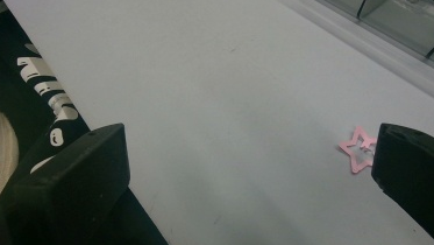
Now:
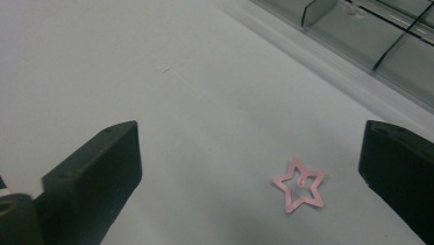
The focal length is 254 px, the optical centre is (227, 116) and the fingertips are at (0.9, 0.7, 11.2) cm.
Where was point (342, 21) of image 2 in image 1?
[396, 14]
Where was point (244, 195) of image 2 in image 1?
[313, 156]
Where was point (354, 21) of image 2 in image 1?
[407, 14]
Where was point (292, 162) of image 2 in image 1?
[355, 131]
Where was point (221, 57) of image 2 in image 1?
[283, 41]
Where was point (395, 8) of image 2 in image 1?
out of view
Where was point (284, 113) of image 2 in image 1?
[344, 90]
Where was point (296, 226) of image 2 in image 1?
[360, 186]
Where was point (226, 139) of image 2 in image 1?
[293, 110]
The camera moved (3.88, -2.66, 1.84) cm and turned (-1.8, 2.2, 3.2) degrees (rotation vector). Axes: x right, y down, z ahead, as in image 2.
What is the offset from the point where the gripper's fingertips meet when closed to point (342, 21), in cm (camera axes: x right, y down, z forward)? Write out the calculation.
In image 1: (396, 14)
Lens distortion: small
With the camera's turn undone = (396, 14) rotated by (1.8, -2.2, -3.2) degrees = (378, -2)
Disparity in x = 378 - 342 = 36 px
Pixels from centre = 378 - 227 = 151 px
Depth = (focal length · move right - pixels from centre · move ahead) / disparity = (254 · 3.88 - 151 · 1.84) / 36 = (985.52 - 277.84) / 36 = 707.68 / 36 = 19.7 cm
Right of the camera = (x - centre x) · depth / focal length = (342 - 227) · 19.7 / 254 = 8.9 cm
Down from the camera = (y - centre y) · depth / focal length = (21 - 116) · 19.7 / 254 = -7.4 cm
From the fingertips = (right, down, depth) - fingertips = (8.9, -7.4, 19.7) - (0.9, 0.7, 11.2) = (8.0, -8.1, 8.5) cm
Between the fingers? no
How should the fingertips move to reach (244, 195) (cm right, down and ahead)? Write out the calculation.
In image 1: (313, 156)
Lens distortion: small
With the camera's turn undone = (313, 156) rotated by (1.8, -2.2, -3.2) degrees = (304, 143)
Disparity in x = 304 - 244 = 60 px
Pixels from centre = 304 - 227 = 77 px
Depth = (focal length · move right - pixels from centre · move ahead) / disparity = (254 · 3.88 - 77 · 1.84) / 60 = (985.52 - 141.68) / 60 = 843.84 / 60 = 14.1 cm
Right of the camera = (x - centre x) · depth / focal length = (244 - 227) · 14.1 / 254 = 0.9 cm
Down from the camera = (y - centre y) · depth / focal length = (195 - 116) · 14.1 / 254 = 4.4 cm
From the fingertips = (right, down, depth) - fingertips = (0.9, 4.4, 14.1) - (0.9, 0.7, 11.2) = (0.0, 3.7, 2.9) cm
Between the fingers? no
